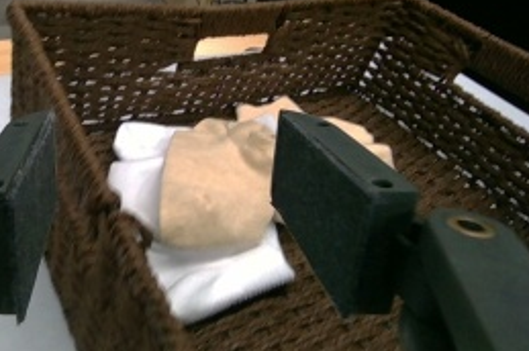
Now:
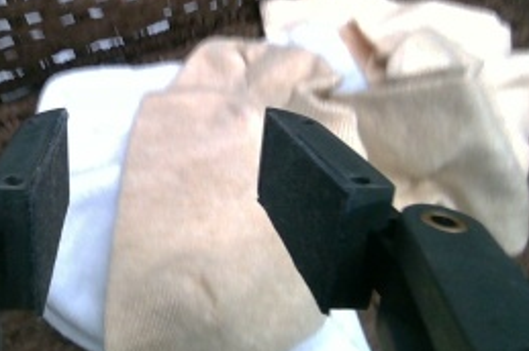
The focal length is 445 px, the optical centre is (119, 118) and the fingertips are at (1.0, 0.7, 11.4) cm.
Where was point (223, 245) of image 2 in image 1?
[215, 188]
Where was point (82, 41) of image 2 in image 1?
[139, 108]
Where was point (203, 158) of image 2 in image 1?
[206, 156]
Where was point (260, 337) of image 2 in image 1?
[231, 225]
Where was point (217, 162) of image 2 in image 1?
[213, 158]
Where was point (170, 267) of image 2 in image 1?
[190, 188]
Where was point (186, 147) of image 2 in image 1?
[198, 151]
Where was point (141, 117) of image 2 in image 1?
[175, 138]
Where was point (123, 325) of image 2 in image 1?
[168, 207]
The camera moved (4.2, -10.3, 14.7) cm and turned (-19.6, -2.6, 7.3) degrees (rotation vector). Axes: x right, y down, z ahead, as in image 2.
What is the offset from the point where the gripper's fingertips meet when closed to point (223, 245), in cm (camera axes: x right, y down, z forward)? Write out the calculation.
Same point in image 1: (215, 188)
Lens distortion: small
Without the rotation = (215, 188) rotated by (19.6, 2.6, -7.3) degrees = (236, 20)
Shift in y = 20 − 245 = -225 px
Pixels from centre = 20 − 118 = -98 px
Depth = (focal length × move down − pixels from centre × move ahead) / shift = (445 × (-10.3) − (-98) × 14.7) / (-225) = (-4583.5 − (-1440.6)) / (-225) = -3142.9 / (-225) = 14.0 cm
Right of the camera = (x − centre x) × depth / focal length = (223 − 119) × 14.0 / 445 = 3.3 cm
Down from the camera = (y − centre y) × depth / focal length = (245 − 118) × 14.0 / 445 = 4.0 cm
Offset = (right, down, depth) − fingertips = (3.3, 4.0, 14.0) − (1.0, 0.7, 11.4) = (2.3, 3.3, 2.6) cm
Would closing now pinch that exact spot? no
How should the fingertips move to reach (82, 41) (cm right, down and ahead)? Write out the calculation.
Same point in image 1: (139, 108)
Lens distortion: small
Without the rotation = (139, 108) rotated by (19.6, 2.6, -7.3) degrees = (150, -56)
Shift in y = -56 − 41 = -97 px
Pixels from centre = -56 − 118 = -174 px
Depth = (focal length × move down − pixels from centre × move ahead) / shift = (445 × (-10.3) − (-174) × 14.7) / (-97) = (-4583.5 − (-2557.8)) / (-97) = -2025.7 / (-97) = 20.9 cm
Right of the camera = (x − centre x) × depth / focal length = (82 − 119) × 20.9 / 445 = -1.7 cm
Down from the camera = (y − centre y) × depth / focal length = (41 − 118) × 20.9 / 445 = -3.6 cm
Offset = (right, down, depth) − fingertips = (-1.7, -3.6, 20.9) − (1.0, 0.7, 11.4) = (-2.7, -4.3, 9.5) cm
Would closing now pinch that exact spot? no
